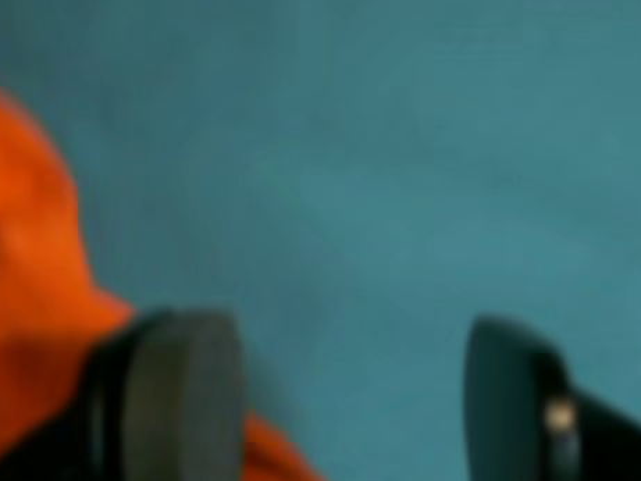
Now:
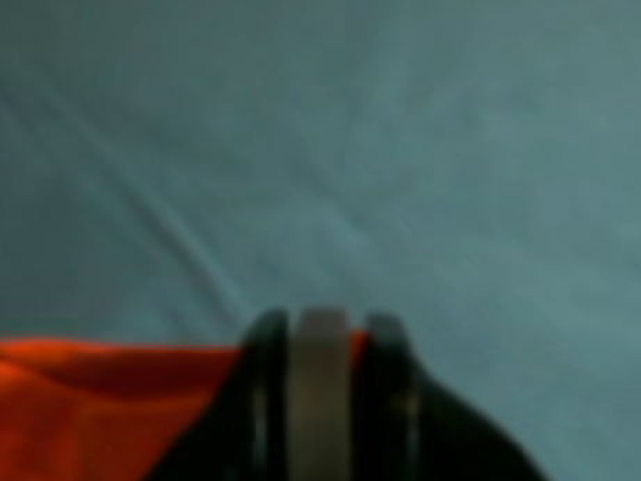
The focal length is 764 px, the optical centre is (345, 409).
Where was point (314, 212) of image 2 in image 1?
[41, 105]
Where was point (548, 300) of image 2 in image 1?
[362, 221]
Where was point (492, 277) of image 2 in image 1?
[286, 190]
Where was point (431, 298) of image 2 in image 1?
[200, 222]
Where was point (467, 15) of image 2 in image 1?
out of view
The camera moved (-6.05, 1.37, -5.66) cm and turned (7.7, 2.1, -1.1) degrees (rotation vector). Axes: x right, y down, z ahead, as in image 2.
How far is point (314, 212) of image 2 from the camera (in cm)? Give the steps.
Same point in image 1: (41, 105)
Lens distortion: small
Without the rotation = (41, 105) rotated by (-7.7, -2.1, 1.1) degrees = (27, 209)
Disparity in x = 27 - 314 = -287 px
Pixels from centre = 27 - 345 = -318 px
Depth = (focal length * move right - pixels from centre * move ahead) / disparity = (764 * (-6.05) - (-318) * (-5.66)) / (-287) = (-4622.2 - 1799.88) / (-287) = -6422.08 / (-287) = 22.4 cm
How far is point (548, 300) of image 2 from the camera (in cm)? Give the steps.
Same point in image 1: (362, 221)
Lens distortion: small
Without the rotation = (362, 221) rotated by (-7.7, -2.1, 1.1) degrees = (336, 327)
Disparity in x = 336 - 548 = -212 px
Pixels from centre = 336 - 345 = -9 px
Depth = (focal length * move right - pixels from centre * move ahead) / disparity = (764 * (-6.05) - (-9) * (-5.66)) / (-212) = (-4622.2 - 50.94) / (-212) = -4673.14 / (-212) = 22.0 cm
